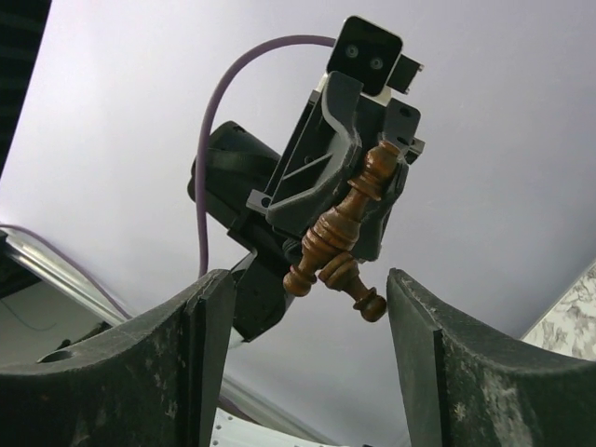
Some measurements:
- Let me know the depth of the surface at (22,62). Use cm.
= 241.4
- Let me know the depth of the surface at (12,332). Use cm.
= 278.6
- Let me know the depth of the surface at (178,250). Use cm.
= 74.6
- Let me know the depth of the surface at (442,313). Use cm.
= 9.5
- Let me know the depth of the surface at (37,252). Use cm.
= 83.2
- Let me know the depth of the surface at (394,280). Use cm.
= 13.2
